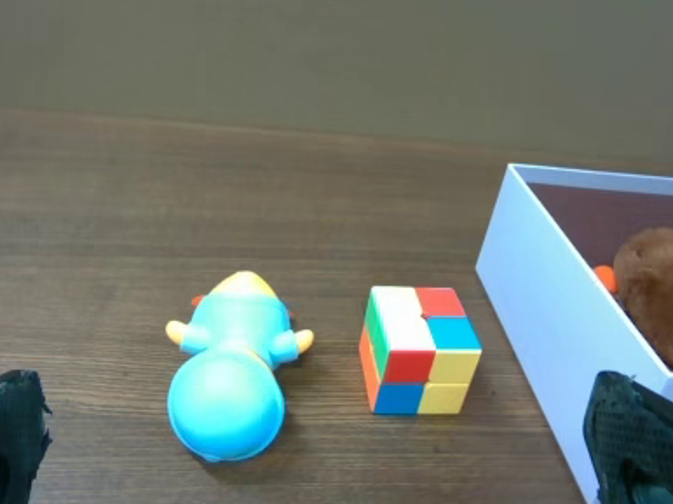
The left/right displacement of the blue duck toy relative to the tool tip is 1.6 inches left.
Aligning the TCP with the colour cube requires a shift to the right.
The TCP, moving up or down in the tool frame to center on the blue duck toy, needs to go 4.6 inches down.
